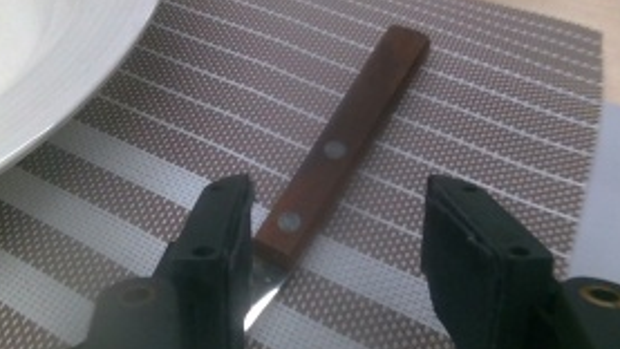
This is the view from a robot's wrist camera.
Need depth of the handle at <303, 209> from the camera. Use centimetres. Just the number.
13.1

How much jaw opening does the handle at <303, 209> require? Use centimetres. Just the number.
1.3

